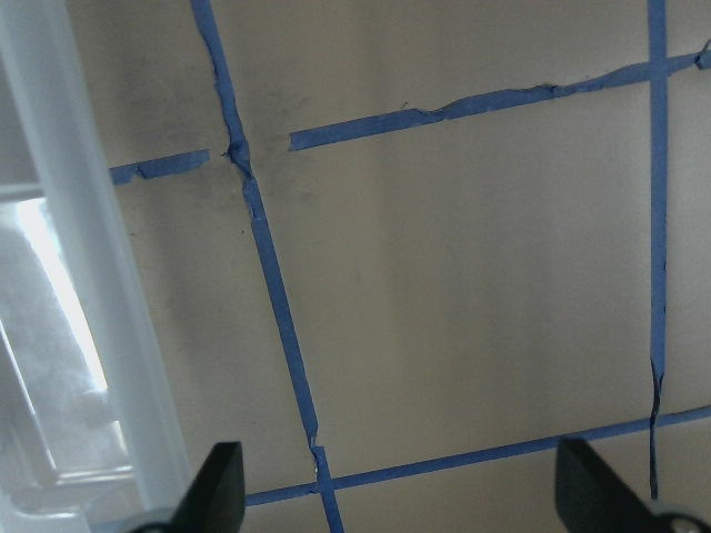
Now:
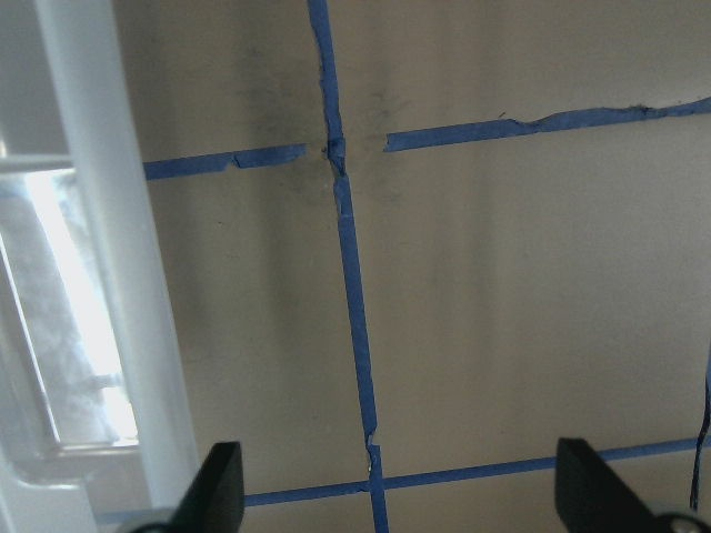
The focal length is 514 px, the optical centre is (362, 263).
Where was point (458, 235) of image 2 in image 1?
[375, 230]
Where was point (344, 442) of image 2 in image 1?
[287, 445]
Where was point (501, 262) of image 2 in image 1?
[423, 254]
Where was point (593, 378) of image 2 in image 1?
[533, 364]
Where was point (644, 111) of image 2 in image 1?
[551, 89]
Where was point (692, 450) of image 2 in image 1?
[646, 431]
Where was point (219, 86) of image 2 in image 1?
[114, 98]
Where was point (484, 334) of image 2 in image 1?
[415, 328]
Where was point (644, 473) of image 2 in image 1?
hidden
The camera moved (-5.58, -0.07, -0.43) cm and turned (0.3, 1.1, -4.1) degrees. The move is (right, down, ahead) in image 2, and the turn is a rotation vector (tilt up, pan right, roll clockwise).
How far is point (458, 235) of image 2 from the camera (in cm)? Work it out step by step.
In image 1: (375, 230)
Lens distortion: small
With the camera's turn undone = (375, 230) rotated by (-0.3, -1.1, 4.1) degrees = (367, 233)
Parallax in x = 367 − 458 = -91 px
Pixels from centre = 367 − 362 = 5 px
Depth = (focal length × move right − pixels from centre × move ahead) ÷ parallax = (514 × (-5.58) − 5 × (-0.43)) ÷ (-91) = (-2868.12 − (-2.15)) ÷ (-91) = -2865.97 ÷ (-91) = 31.5 cm
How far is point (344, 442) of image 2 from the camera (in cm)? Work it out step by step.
In image 1: (287, 445)
Lens distortion: small
With the camera's turn undone = (287, 445) rotated by (-0.3, -1.1, 4.1) degrees = (264, 442)
Parallax in x = 264 − 344 = -80 px
Pixels from centre = 264 − 362 = -98 px
Depth = (focal length × move right − pixels from centre × move ahead) ÷ parallax = (514 × (-5.58) − (-98) × (-0.43)) ÷ (-80) = (-2868.12 − 42.14) ÷ (-80) = -2910.26 ÷ (-80) = 36.4 cm
